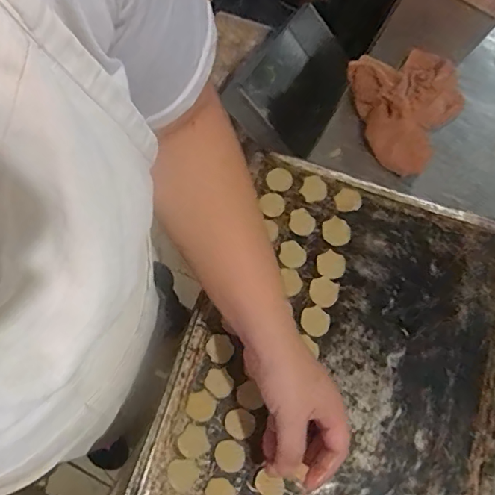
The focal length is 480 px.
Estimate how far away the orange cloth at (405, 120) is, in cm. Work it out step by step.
Opposite edges: (413, 48), (413, 176)
True size ≈ 16.9 cm
Size in the image = 176 - 48 = 128 px
Depth = focal length * true size / size in the image = 480 * 16.9 / 128 = 63.4 cm
